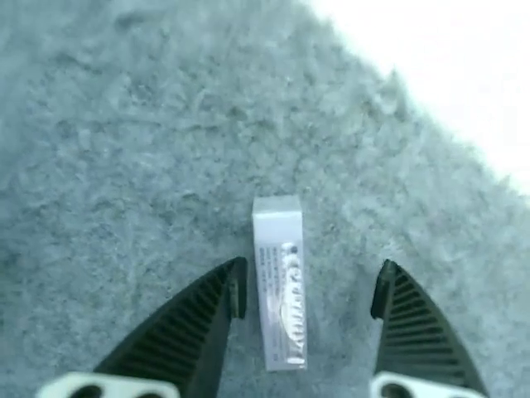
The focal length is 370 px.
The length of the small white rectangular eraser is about 6.3 cm.
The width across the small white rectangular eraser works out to 1.5 cm.
